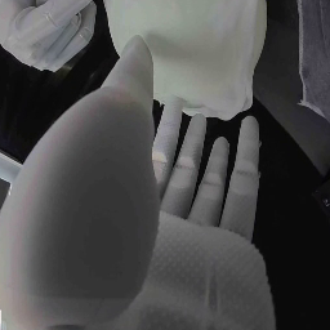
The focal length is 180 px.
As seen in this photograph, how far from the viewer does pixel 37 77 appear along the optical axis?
2.959ft

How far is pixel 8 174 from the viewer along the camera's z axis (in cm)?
101.2

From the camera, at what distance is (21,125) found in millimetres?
1015

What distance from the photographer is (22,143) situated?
1110mm

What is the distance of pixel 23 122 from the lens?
3.341ft

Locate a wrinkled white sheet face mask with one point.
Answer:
[192,7]

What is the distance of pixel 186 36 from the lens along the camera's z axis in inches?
4.15

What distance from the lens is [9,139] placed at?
101.5 centimetres

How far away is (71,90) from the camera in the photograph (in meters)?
1.083
